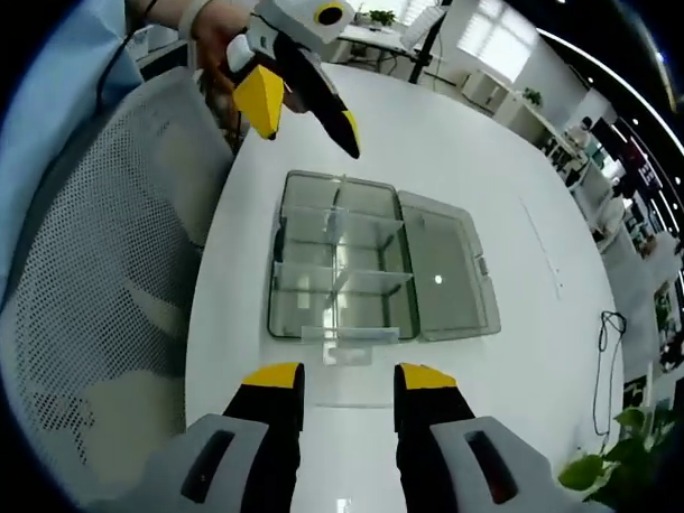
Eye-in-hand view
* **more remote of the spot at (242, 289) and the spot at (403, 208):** spot at (403, 208)
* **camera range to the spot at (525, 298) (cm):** 27.8
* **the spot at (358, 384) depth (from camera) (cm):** 18.6
